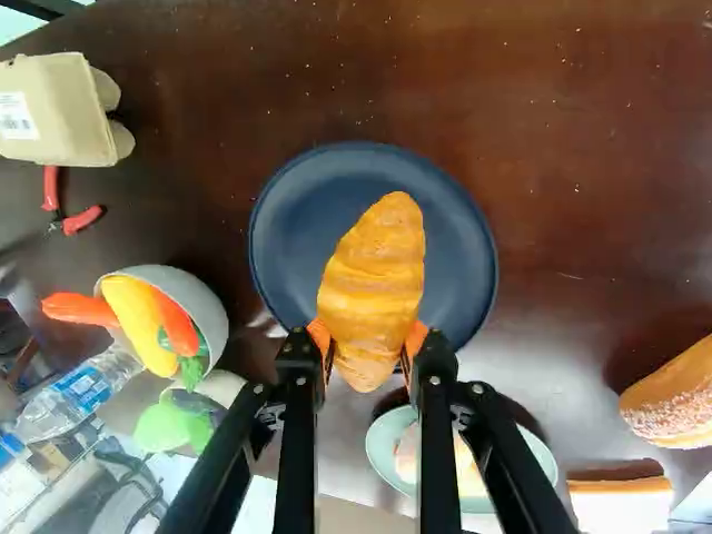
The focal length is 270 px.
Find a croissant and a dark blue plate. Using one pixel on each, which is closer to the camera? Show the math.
Croissant: pixel (376, 268), depth ≈ 13.8 cm
Dark blue plate: pixel (458, 261), depth ≈ 24.5 cm
Depths: 13.8 < 24.5
Answer: croissant
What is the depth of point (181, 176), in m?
0.284
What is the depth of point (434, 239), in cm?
24.1
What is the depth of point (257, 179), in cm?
26.4
